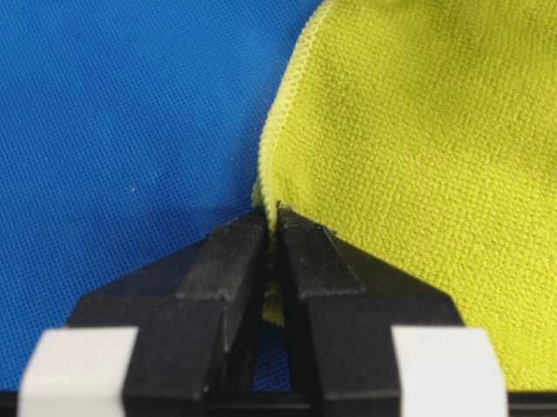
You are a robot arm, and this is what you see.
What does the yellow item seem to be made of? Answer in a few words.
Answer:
Woven fabric
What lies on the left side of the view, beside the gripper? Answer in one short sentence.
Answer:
A blue textured cloth fills the left side of the view.
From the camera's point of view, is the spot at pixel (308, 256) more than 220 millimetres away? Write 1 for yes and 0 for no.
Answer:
0
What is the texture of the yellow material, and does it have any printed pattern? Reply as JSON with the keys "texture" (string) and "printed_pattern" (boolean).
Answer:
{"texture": "fine woven", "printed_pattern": false}
